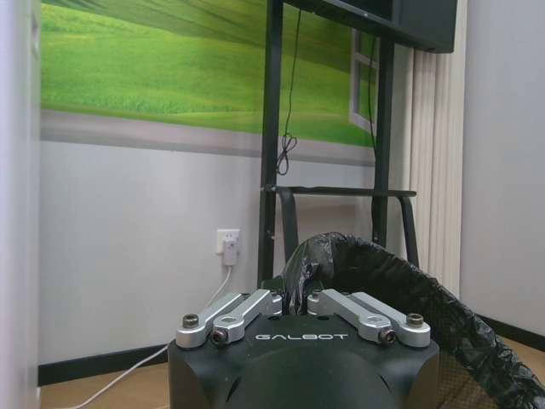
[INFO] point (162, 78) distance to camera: 1.06 meters.
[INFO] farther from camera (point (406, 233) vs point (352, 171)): Point (352, 171).
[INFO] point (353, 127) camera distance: 1.42 meters.
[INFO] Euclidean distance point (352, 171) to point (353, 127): 0.19 meters.
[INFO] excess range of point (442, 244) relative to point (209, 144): 0.35 meters.
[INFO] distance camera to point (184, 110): 1.09 meters.
